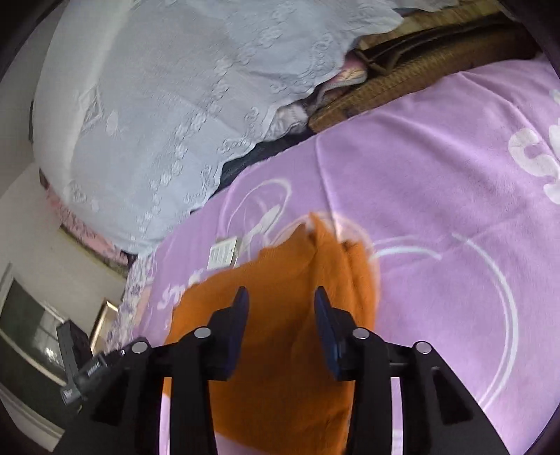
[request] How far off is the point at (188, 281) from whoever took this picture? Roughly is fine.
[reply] about 15 inches
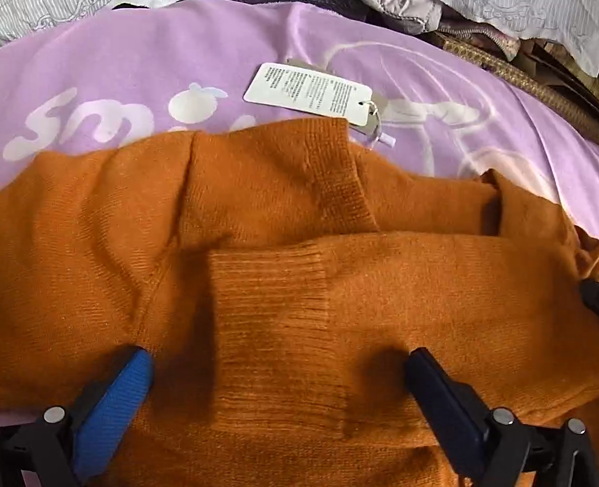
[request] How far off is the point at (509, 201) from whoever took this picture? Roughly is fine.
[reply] about 6 inches
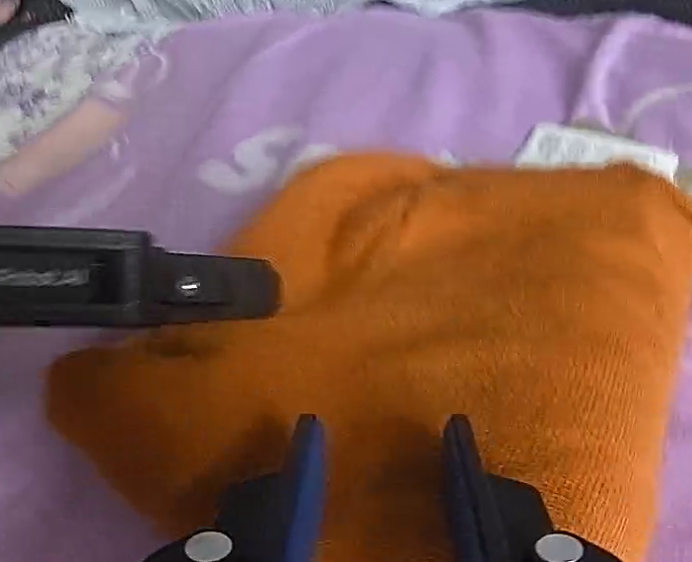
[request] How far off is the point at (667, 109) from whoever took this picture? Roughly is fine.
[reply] about 12 inches
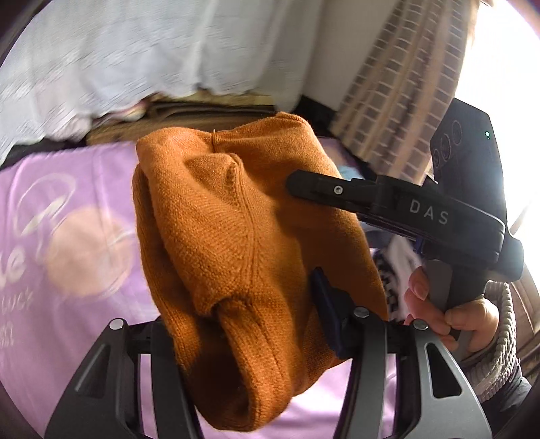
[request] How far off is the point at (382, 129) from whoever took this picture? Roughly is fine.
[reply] about 20 inches
